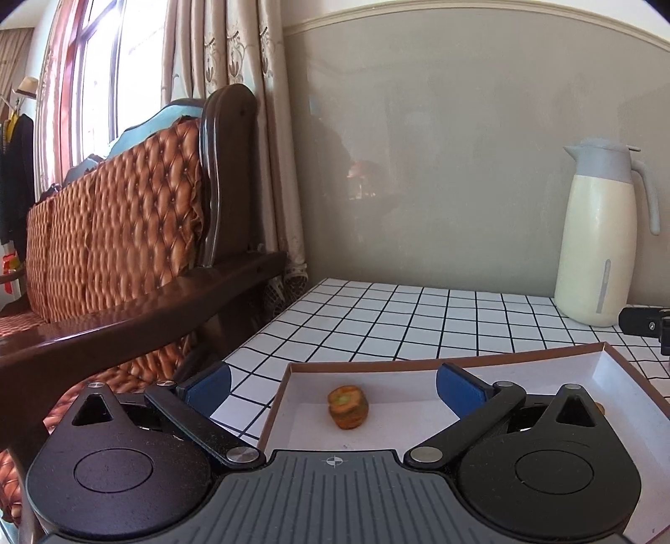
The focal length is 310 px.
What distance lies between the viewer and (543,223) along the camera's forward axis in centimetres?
46.8

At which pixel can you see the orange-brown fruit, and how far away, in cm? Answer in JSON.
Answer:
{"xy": [348, 407], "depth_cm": 24.7}

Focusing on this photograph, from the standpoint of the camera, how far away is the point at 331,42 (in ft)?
1.627

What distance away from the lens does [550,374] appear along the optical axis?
254 mm

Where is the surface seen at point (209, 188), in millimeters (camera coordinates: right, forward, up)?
(-219, 500, 176)

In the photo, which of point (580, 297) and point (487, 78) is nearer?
point (580, 297)

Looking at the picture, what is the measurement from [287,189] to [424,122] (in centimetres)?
29.7

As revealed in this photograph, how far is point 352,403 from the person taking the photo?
0.817 feet

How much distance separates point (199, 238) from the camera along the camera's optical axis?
1.674ft

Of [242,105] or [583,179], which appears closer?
[583,179]

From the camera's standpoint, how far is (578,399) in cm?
7.1

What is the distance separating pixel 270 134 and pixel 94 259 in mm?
575

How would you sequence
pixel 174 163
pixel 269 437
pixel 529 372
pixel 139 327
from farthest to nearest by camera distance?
pixel 174 163 → pixel 139 327 → pixel 529 372 → pixel 269 437

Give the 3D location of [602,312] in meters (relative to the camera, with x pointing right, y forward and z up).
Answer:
(0.397, 0.337, -0.034)

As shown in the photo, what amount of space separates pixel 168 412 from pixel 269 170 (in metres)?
0.591

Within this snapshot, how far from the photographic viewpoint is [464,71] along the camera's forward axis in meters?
0.430

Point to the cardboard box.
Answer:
(461, 361)

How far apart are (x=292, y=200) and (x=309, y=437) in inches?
18.96

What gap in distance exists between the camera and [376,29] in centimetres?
45.5
